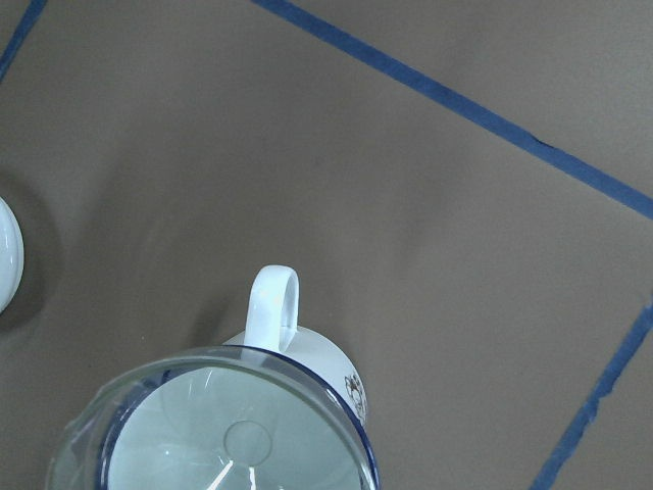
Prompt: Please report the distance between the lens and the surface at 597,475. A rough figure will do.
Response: 0.26 metres.

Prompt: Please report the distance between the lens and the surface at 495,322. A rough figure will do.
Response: 0.26 metres.

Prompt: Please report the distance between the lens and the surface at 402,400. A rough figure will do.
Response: 0.27 metres.

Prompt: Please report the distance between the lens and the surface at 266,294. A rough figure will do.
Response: 0.20 metres.

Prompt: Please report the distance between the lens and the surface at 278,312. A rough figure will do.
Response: 0.20 metres.

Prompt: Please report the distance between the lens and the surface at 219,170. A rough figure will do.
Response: 0.27 metres.

